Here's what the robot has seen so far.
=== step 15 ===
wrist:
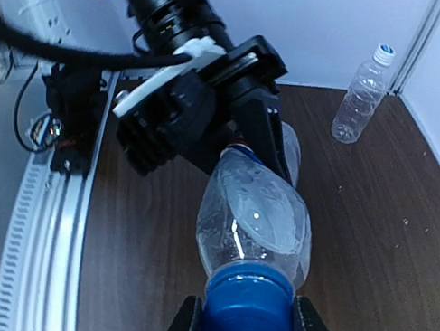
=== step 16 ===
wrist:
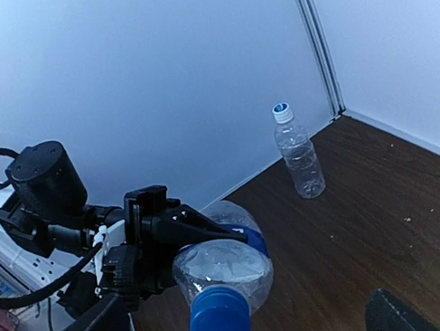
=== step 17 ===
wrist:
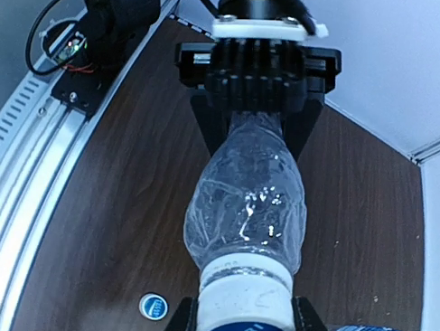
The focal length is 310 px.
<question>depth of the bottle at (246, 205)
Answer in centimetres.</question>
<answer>11.3 cm</answer>
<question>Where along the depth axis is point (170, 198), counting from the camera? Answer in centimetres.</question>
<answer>39.0 cm</answer>
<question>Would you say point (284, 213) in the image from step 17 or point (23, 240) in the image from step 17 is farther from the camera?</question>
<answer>point (23, 240) in the image from step 17</answer>
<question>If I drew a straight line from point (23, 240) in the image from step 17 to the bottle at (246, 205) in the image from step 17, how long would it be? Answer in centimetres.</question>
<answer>30.3 cm</answer>
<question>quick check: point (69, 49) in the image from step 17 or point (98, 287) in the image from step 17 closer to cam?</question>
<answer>point (98, 287) in the image from step 17</answer>
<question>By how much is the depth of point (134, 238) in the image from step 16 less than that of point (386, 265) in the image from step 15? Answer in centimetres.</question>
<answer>17.3 cm</answer>
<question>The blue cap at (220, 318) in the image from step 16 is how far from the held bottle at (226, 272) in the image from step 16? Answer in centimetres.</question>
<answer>5.0 cm</answer>
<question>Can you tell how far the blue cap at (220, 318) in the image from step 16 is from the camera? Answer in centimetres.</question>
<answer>13.5 cm</answer>
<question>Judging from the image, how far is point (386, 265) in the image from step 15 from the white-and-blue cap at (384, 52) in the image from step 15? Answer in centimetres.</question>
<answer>34.2 cm</answer>
